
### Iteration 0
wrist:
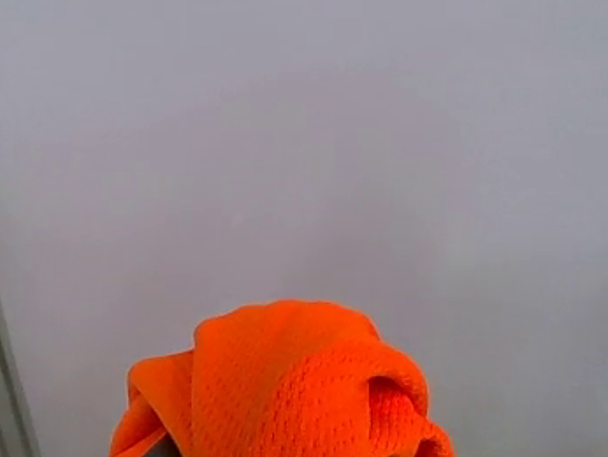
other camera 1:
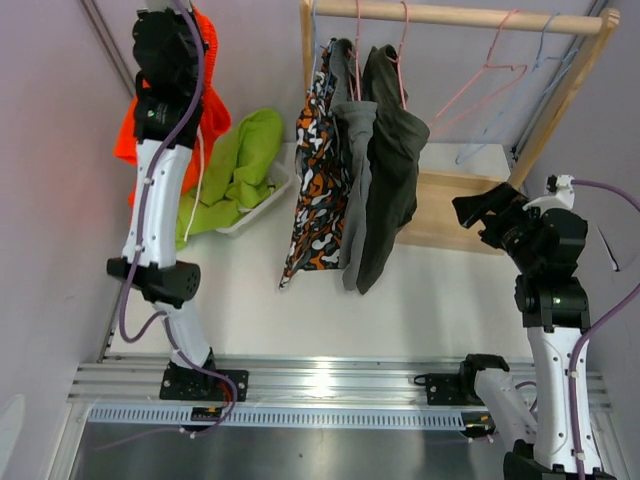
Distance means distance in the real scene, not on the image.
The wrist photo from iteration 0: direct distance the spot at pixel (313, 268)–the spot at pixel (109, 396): 22.6 cm
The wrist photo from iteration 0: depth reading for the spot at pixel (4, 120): 45.1 cm

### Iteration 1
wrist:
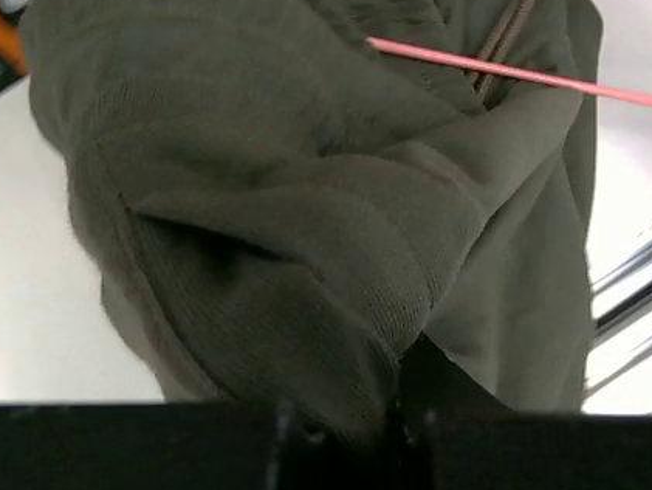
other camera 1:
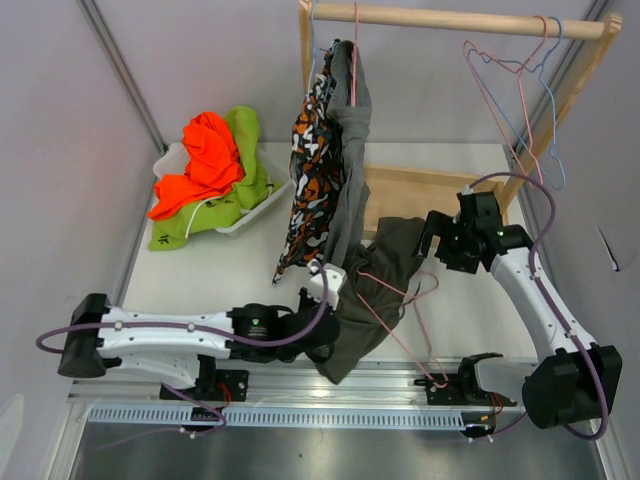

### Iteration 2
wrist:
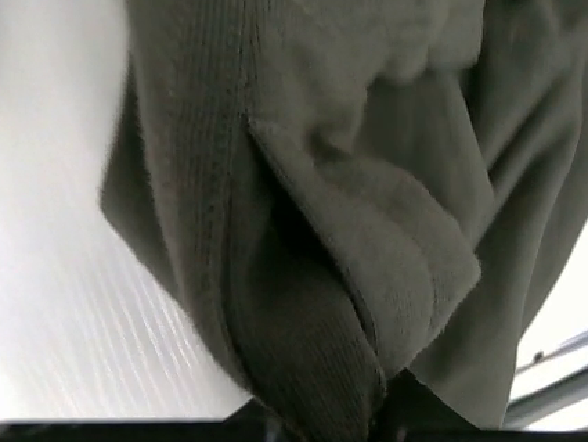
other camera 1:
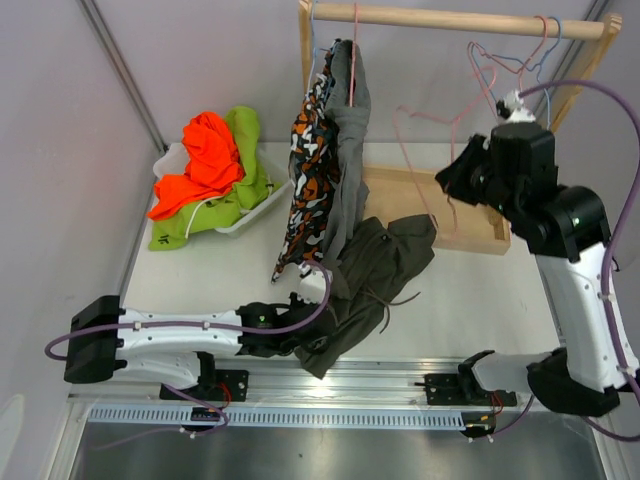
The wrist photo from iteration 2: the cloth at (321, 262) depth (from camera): 10.2 cm
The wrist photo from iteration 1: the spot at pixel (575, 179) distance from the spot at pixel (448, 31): 9.1 cm
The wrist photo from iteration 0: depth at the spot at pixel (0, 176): 47.1 cm
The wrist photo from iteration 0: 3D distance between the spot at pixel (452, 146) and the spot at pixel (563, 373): 17.3 cm
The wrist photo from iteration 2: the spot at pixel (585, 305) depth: 22.9 cm
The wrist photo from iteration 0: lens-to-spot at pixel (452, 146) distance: 40.1 cm
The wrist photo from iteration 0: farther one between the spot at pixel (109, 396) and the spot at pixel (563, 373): the spot at pixel (109, 396)
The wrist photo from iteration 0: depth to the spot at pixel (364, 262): 44.7 cm
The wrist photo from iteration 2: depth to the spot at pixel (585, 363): 23.0 cm
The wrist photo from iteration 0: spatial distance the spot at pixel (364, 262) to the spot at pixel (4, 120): 25.4 cm
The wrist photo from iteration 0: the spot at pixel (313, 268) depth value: 45.6 cm
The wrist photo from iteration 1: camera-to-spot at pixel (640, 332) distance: 28.0 cm
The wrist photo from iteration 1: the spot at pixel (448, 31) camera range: 27.5 cm
